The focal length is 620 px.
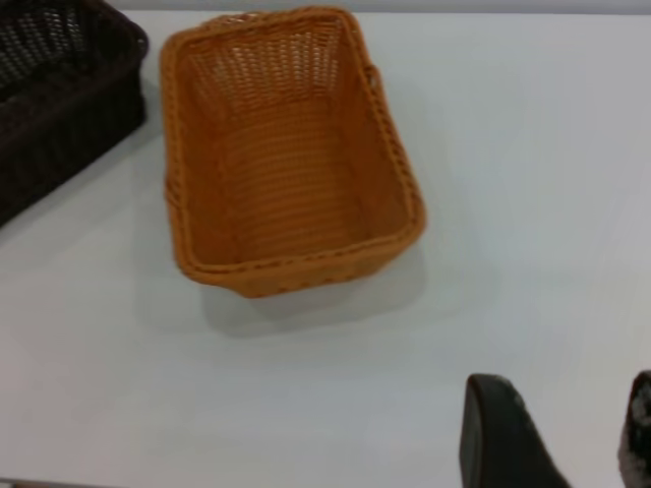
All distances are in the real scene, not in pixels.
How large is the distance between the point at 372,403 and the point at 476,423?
1.269ft

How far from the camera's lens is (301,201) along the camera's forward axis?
23.46 inches

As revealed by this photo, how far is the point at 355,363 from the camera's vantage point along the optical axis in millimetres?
507

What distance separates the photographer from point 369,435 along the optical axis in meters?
0.475

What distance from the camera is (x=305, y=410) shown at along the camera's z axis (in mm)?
489

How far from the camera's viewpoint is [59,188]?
62.6cm

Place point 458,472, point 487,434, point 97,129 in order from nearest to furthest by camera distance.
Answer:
point 487,434 → point 458,472 → point 97,129

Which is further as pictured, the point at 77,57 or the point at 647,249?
the point at 77,57

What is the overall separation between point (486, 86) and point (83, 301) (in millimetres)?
459

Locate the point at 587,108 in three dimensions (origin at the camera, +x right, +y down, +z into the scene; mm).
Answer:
(273, -144, 637)

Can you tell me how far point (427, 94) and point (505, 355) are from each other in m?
0.301

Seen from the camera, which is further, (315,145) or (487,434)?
(315,145)

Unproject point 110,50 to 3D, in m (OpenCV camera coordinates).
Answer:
(-0.225, -0.214, 0.669)

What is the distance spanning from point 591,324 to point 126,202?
0.438m

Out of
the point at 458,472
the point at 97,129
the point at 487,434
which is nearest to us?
the point at 487,434

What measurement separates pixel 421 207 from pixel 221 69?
11.36 inches

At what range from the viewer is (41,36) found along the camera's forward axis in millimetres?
705

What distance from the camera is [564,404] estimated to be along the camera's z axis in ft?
1.565

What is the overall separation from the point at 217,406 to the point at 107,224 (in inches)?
8.64

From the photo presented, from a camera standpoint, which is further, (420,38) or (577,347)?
(420,38)

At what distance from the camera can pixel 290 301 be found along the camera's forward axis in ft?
1.776

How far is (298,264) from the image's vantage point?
46.0 cm

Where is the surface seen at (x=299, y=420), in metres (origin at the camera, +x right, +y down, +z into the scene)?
(-0.016, 0.134, 0.485)
